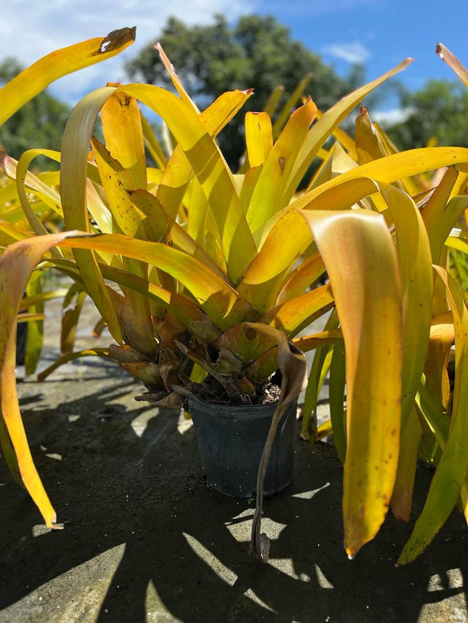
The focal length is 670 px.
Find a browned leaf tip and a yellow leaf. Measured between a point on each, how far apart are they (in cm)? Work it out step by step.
Browned leaf tip: at (117, 39), depth ~ 142.6 cm
Yellow leaf: at (364, 360), depth ~ 107.5 cm
Difference in the image plane ~ 79.8 cm
Depth difference = 142.6 - 107.5 = 35.1 cm
Straight-line distance = sqrt(difference in the image plane**2 + depth difference**2) = sqrt(79.8**2 + 35.1**2) = 87.2 cm
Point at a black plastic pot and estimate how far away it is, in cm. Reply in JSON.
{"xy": [243, 446], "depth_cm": 156.7}
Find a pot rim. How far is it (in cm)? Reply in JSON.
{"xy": [234, 408], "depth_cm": 149.9}
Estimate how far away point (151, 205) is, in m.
1.412
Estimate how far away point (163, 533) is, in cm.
149.4
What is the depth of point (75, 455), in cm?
187.4
